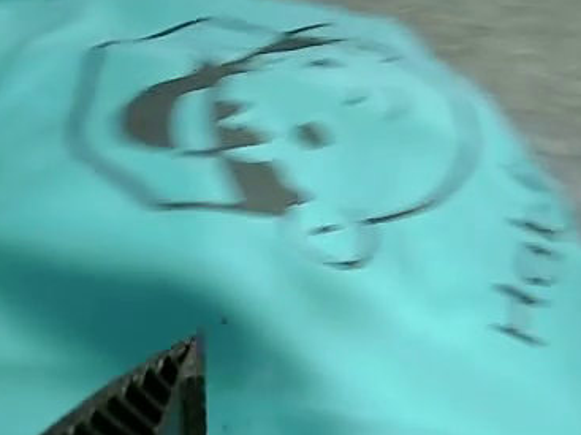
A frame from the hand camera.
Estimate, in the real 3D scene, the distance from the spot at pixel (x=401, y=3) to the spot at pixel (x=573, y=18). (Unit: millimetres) 80
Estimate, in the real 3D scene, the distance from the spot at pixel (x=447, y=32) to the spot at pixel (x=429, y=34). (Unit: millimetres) 8
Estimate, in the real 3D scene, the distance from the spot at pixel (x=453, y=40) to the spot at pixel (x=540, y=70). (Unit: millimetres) 40
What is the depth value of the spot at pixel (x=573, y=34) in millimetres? 338
